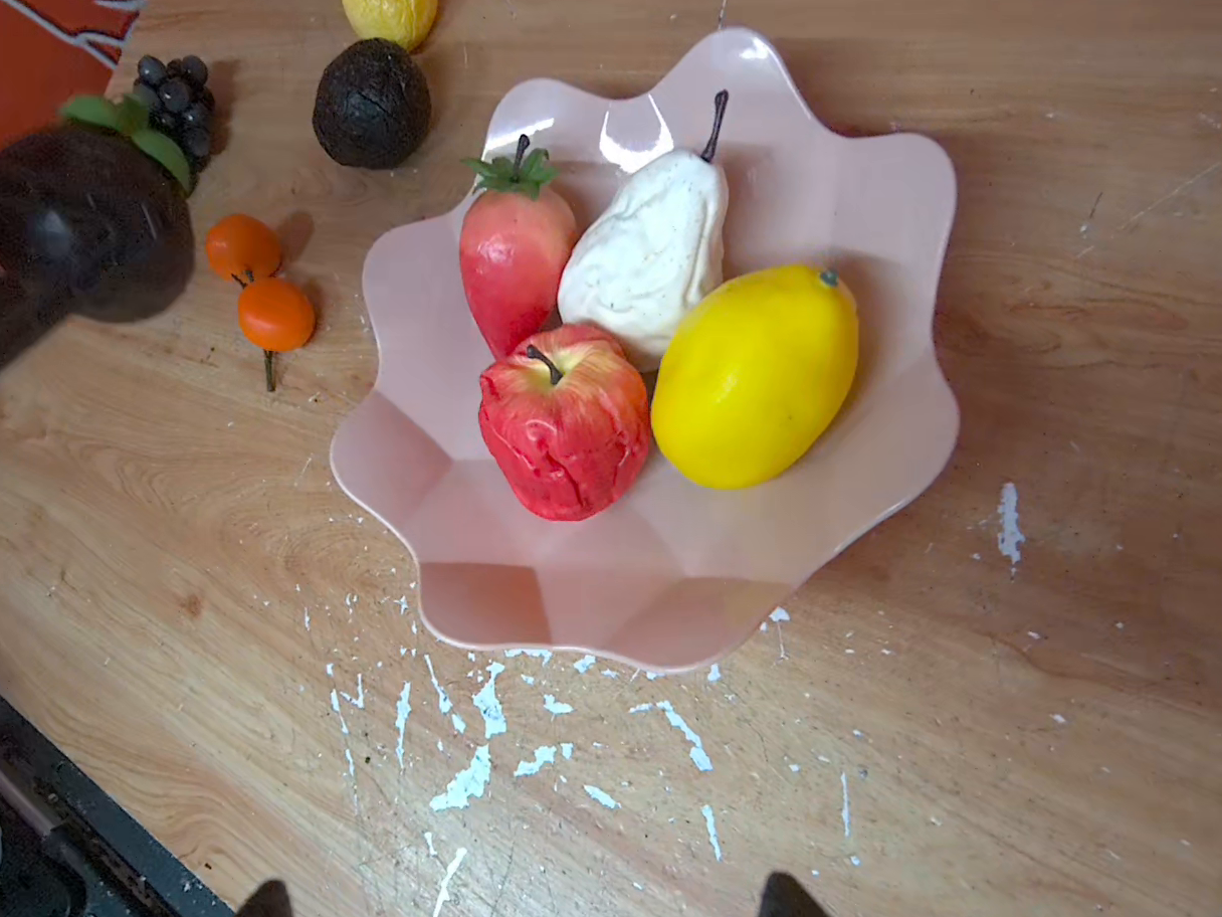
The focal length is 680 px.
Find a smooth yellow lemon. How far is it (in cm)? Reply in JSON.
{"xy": [761, 361], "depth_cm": 22.4}
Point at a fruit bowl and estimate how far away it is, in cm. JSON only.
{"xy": [653, 583], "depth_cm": 27.2}
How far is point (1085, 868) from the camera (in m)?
0.224
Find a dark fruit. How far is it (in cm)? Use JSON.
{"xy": [372, 98], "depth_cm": 38.1}
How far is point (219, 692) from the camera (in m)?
0.390
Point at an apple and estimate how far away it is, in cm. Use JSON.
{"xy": [566, 403], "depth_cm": 25.6}
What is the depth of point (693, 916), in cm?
26.6
